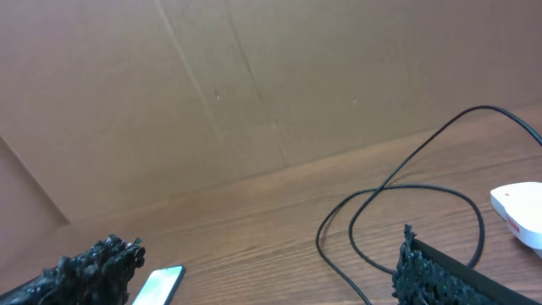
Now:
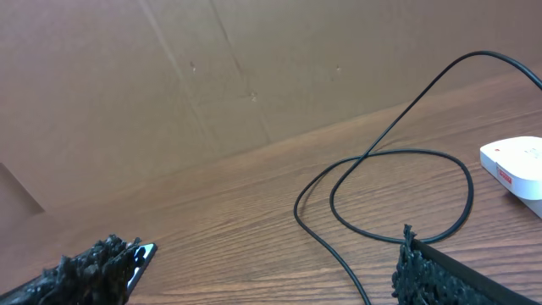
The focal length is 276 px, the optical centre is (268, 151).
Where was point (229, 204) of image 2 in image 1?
[252, 230]
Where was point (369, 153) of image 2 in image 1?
[385, 186]
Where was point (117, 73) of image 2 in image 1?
[146, 100]
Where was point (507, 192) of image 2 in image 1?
[516, 237]
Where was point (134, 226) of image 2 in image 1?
[158, 246]
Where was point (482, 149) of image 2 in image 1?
[492, 192]
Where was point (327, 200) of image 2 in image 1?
[346, 232]
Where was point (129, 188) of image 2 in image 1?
[152, 205]
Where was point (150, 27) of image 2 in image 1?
[179, 60]
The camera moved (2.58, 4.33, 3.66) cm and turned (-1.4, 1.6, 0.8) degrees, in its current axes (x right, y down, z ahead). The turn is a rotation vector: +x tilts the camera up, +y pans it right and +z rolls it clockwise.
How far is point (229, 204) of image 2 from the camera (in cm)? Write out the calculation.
Match in image 1: (252, 230)
Lens distortion: small
Corrected for the turn = (252, 230) rotated by (1.4, -1.6, -0.8) degrees = (245, 223)
Parallax in y = 223 − 204 = 19 px
Pixels from centre = 223 − 151 = 72 px
Depth = (focal length × move down − pixels from centre × move ahead) ÷ parallax = (276 × 4.33 − 72 × 3.66) ÷ 19 = (1195.08 − 263.52) ÷ 19 = 931.56 ÷ 19 = 49.0 cm
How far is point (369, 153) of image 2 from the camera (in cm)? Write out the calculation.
Match in image 1: (385, 186)
Lens distortion: small
Corrected for the turn = (385, 186) rotated by (1.4, -1.6, -0.8) degrees = (376, 177)
Parallax in y = 177 − 153 = 24 px
Pixels from centre = 177 − 151 = 26 px
Depth = (focal length × move down − pixels from centre × move ahead) ÷ parallax = (276 × 4.33 − 26 × 3.66) ÷ 24 = (1195.08 − 95.16) ÷ 24 = 1099.92 ÷ 24 = 45.8 cm
